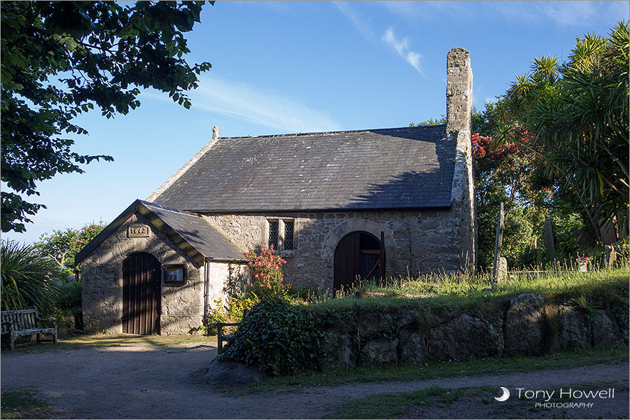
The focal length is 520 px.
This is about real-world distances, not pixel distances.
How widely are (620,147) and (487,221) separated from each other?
921 cm

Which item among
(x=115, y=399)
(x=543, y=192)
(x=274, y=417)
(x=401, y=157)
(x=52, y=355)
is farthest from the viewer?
(x=543, y=192)

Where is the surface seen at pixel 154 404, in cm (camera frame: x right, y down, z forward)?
(-228, 276, 741)

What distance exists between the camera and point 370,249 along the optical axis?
17219mm

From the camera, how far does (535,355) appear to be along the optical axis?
30.1 ft

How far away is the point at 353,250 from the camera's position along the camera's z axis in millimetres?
17016

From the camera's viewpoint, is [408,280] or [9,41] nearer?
[9,41]

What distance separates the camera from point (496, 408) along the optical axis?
250 inches

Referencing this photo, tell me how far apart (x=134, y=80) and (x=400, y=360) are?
6424 millimetres

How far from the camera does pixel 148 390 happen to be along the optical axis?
822 centimetres

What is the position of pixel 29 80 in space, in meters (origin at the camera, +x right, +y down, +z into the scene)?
(-4.91, -2.22, 8.99)

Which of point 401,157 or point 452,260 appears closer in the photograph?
point 452,260

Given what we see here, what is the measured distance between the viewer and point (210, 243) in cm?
1611

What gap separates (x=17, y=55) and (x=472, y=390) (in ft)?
24.4

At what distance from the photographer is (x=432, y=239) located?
16.1 m

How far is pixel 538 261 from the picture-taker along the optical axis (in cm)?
2030

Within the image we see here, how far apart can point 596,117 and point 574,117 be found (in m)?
0.54

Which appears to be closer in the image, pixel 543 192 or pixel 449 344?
pixel 449 344

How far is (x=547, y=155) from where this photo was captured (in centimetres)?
1750

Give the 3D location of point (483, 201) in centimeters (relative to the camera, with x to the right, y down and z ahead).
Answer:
(795, -41, 2469)

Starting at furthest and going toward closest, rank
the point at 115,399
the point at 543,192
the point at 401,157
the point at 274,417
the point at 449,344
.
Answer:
the point at 543,192 → the point at 401,157 → the point at 449,344 → the point at 115,399 → the point at 274,417

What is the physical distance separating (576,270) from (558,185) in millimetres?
7563

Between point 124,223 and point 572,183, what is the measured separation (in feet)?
43.6
